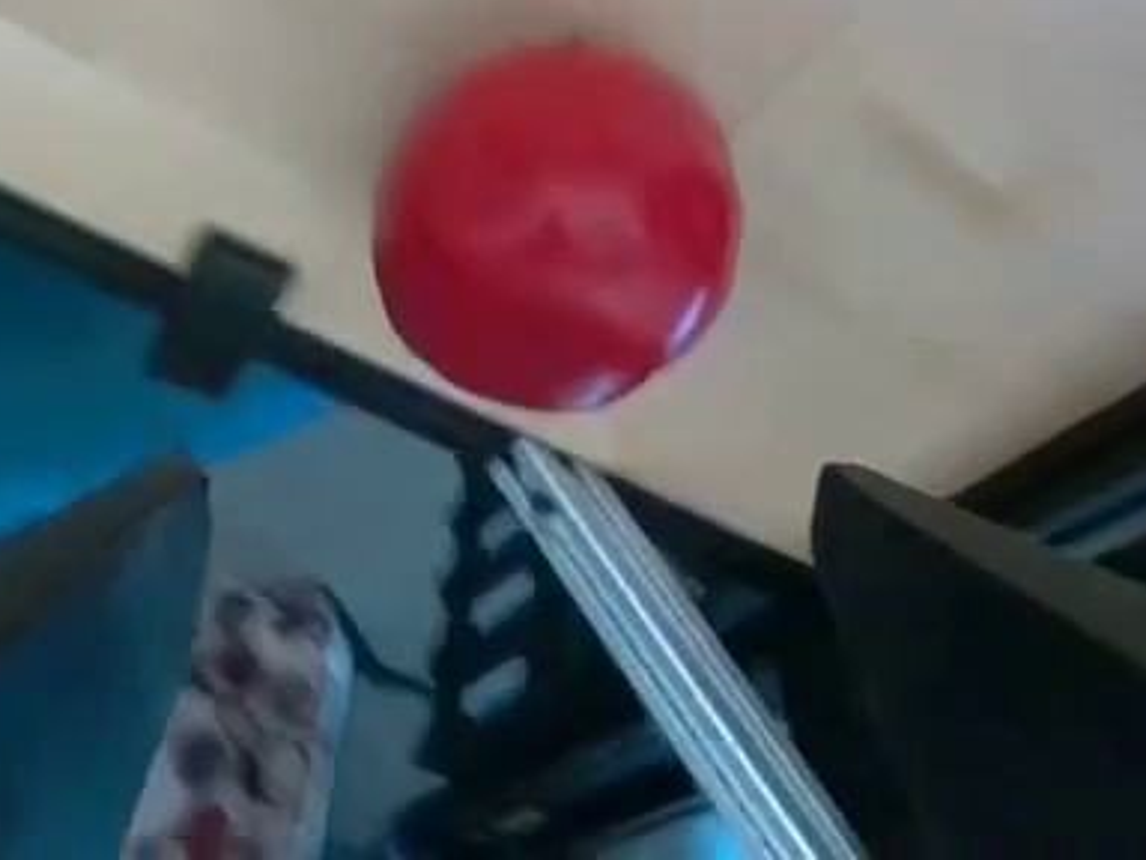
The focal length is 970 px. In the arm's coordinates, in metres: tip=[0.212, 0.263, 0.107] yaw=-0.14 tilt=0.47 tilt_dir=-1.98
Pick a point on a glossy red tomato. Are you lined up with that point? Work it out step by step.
Glossy red tomato: at (559, 207)
Going straight down, the gripper lands at: (562, 124)
Offset right in the picture ≈ 0.000 m
Offset up in the picture ≈ -0.009 m
Picture right, in the arm's axes = (cos(yaw), sin(yaw)) = (cos(-0.14), sin(-0.14)) = (0.990, -0.140)
Picture up, in the arm's axes = (-sin(yaw), cos(yaw)) = (0.140, 0.990)
Move = offset right · picture right + offset up · picture up = 0.000 · (0.990, -0.140) + (-0.009) · (0.140, 0.990) = (-0.001, -0.009) m
Target = tip + move = (0.212, 0.263) + (-0.001, -0.009) = (0.211, 0.254) m
Length of the move = √((-0.001)² + (-0.009)²) = 0.009 m
Lined up (within 0.02 m)? 0.009 < 0.02, so yes
